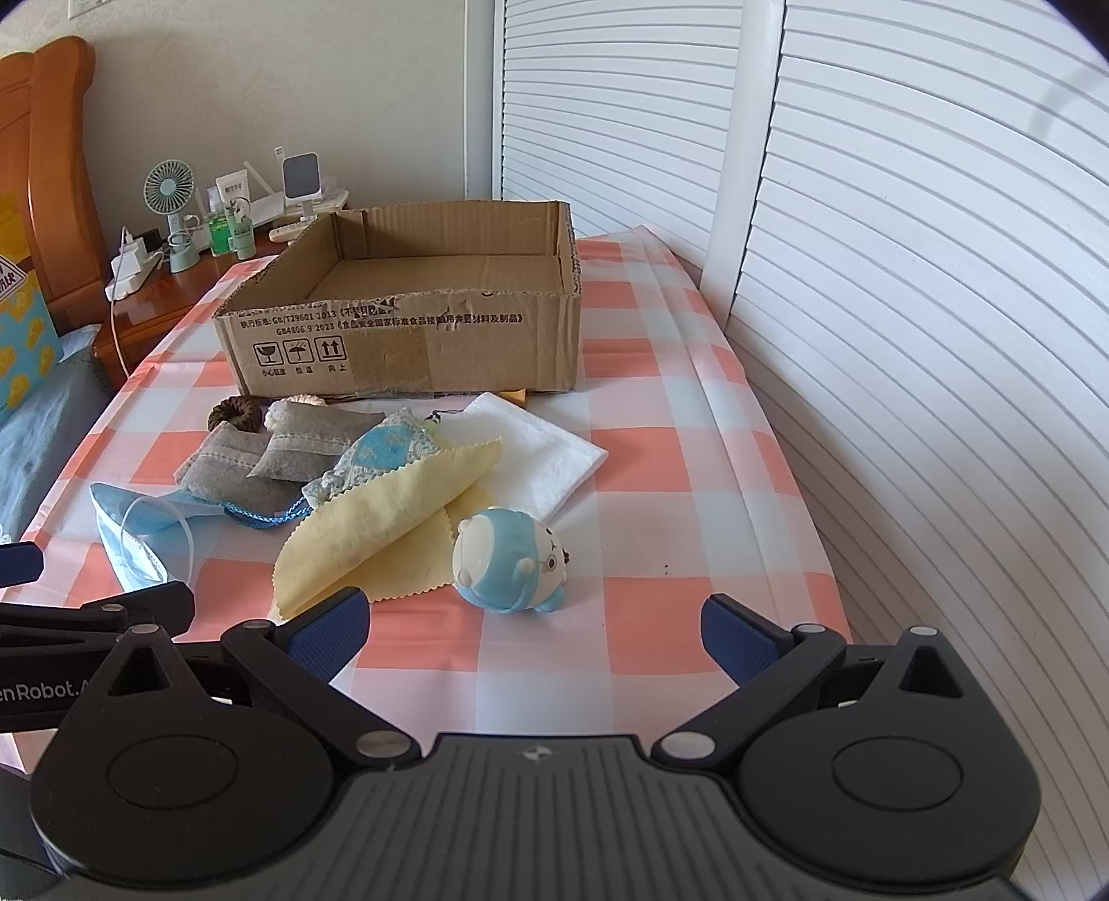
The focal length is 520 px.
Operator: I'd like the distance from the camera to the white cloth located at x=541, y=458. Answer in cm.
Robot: ~29.8 centimetres
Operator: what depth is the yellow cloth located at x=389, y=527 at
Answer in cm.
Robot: ~24.1 centimetres
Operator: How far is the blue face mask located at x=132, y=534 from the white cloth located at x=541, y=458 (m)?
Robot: ~0.235 metres
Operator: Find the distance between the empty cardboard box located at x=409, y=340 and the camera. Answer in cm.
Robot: ~32.0 centimetres
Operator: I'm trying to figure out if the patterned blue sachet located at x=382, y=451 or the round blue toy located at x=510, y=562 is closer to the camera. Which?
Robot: The round blue toy
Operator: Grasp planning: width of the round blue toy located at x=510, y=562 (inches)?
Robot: ~2.0 inches
